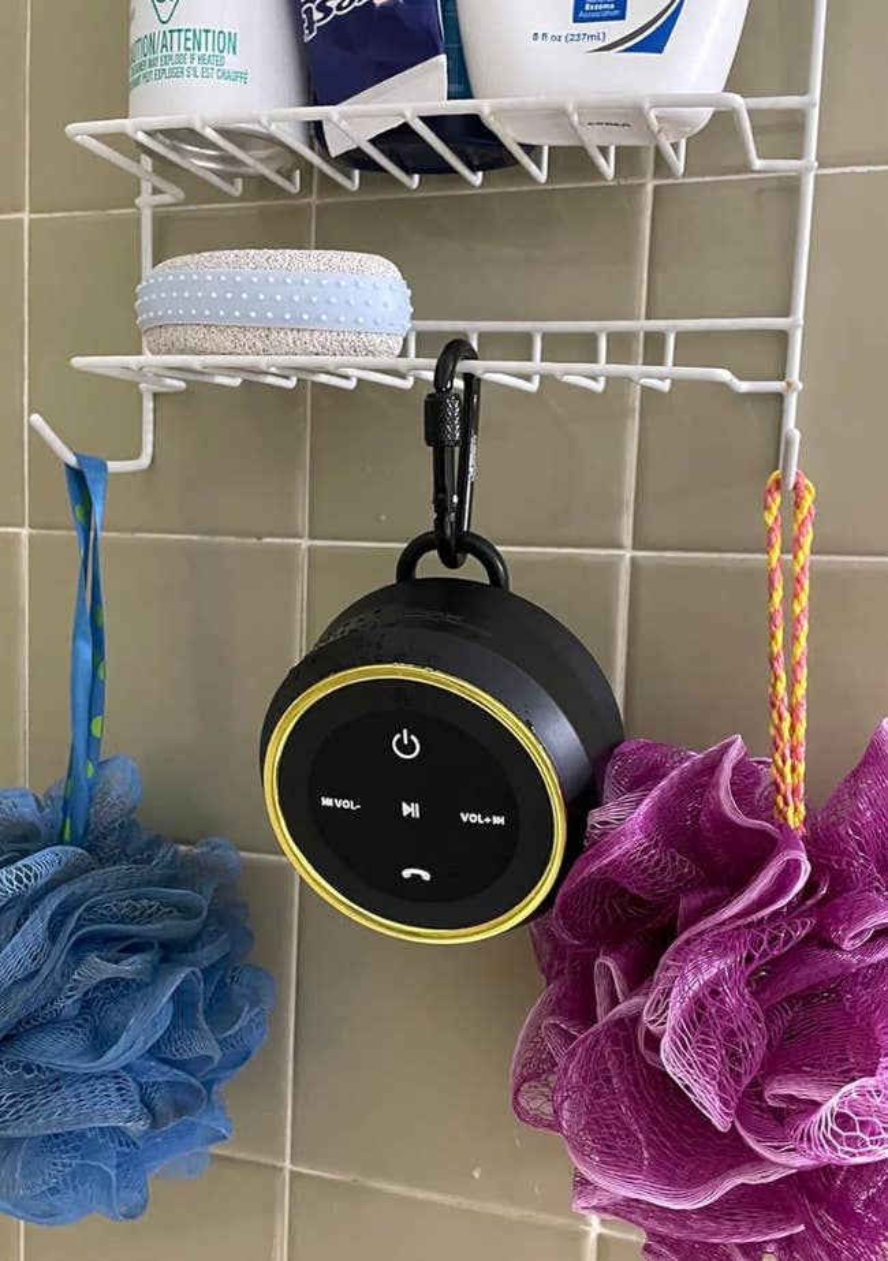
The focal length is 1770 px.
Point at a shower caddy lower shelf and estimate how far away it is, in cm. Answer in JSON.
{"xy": [481, 368], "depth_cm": 49.3}
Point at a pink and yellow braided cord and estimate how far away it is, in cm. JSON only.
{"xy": [776, 650], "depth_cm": 48.8}
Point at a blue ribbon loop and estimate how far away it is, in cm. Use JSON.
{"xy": [85, 646], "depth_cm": 55.0}
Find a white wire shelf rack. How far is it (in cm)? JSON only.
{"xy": [417, 119], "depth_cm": 48.3}
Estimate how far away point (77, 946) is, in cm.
53.1
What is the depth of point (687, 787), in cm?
48.6
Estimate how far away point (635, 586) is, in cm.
54.8
